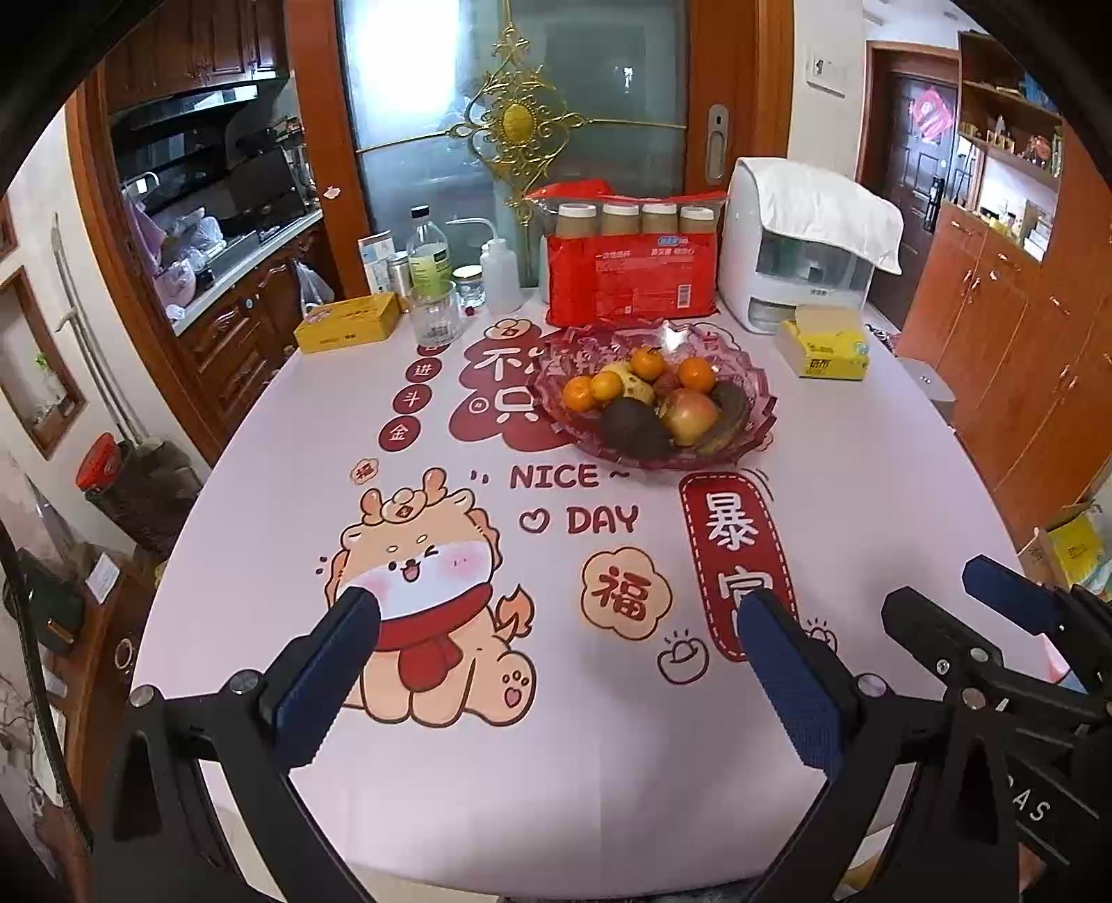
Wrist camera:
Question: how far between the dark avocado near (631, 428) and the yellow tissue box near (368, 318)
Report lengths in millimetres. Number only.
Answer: 494

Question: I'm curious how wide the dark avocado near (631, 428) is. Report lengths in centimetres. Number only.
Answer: 6.5

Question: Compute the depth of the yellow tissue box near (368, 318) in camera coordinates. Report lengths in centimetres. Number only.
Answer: 63.8

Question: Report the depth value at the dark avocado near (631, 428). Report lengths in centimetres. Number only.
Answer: 41.6

